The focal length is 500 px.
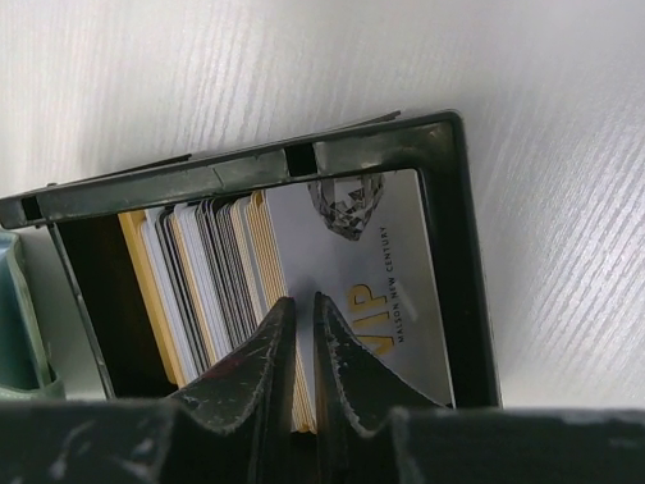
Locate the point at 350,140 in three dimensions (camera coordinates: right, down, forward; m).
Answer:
(0.007, -0.026, 0.130)

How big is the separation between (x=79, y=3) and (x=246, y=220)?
0.136m

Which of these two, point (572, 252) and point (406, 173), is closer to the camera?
point (406, 173)

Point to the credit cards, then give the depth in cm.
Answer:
(215, 286), 17.1 cm

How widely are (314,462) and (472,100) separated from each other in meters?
0.128

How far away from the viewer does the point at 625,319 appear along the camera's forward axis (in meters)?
0.171

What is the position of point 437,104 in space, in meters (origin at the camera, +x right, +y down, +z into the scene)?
(0.039, -0.047, 0.172)

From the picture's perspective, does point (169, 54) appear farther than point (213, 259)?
Yes

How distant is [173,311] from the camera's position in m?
0.185

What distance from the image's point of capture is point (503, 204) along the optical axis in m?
0.174

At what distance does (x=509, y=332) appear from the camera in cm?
18.7

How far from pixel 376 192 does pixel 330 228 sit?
0.018 metres

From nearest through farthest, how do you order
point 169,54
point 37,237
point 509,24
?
point 509,24, point 169,54, point 37,237

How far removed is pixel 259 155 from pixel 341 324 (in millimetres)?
53

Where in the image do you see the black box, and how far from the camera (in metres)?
(471, 273), 0.134 metres

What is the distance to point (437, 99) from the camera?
0.171 meters

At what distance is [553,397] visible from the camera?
188 mm

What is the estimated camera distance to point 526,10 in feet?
0.505

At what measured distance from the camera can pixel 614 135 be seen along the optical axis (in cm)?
15.6
